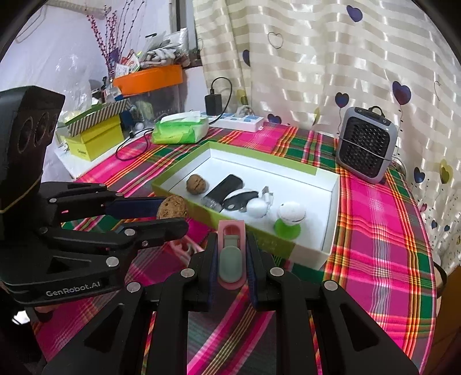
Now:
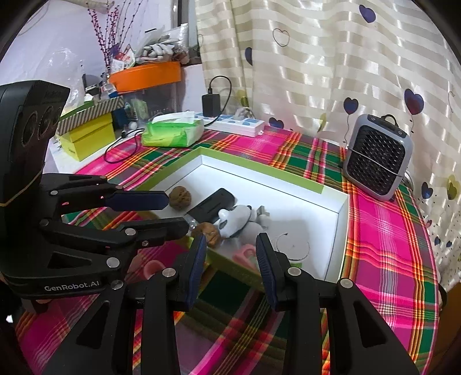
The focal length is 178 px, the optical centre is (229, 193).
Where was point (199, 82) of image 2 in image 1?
[200, 83]
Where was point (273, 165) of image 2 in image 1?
[273, 154]
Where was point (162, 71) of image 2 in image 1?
[165, 74]
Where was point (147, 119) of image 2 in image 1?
[153, 120]
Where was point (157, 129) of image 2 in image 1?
[165, 128]
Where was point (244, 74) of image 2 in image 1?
[243, 75]
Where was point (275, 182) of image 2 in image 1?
[276, 168]
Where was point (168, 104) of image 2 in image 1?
[171, 105]
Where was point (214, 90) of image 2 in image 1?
[216, 91]
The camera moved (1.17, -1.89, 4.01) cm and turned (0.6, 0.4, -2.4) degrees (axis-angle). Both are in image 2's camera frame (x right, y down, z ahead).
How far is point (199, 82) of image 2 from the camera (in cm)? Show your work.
Match in image 1: (200, 83)
Lens distortion: too large to triangulate
Depth ≈ 52.9 cm
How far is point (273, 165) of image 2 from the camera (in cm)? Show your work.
Match in image 1: (273, 154)
Lens distortion: small
Without the rotation = (273, 154) rotated by (-0.6, -0.4, 2.4) degrees = (273, 158)
Shift in y = 158 - 165 = -7 px, too small to triangulate
Depth ≈ 31.4 cm
